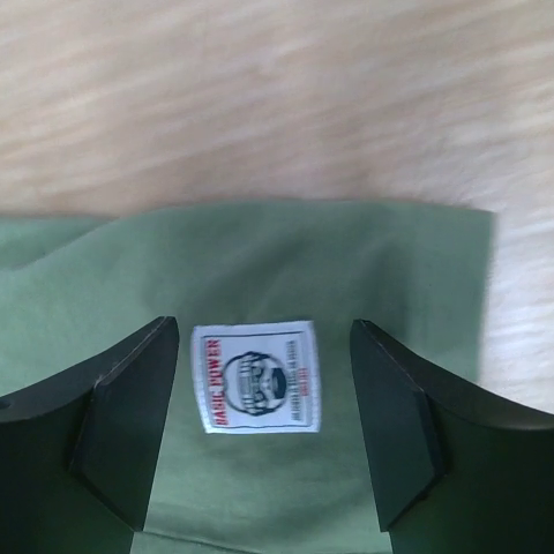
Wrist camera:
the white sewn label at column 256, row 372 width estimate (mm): 43
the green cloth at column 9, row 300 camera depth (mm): 173
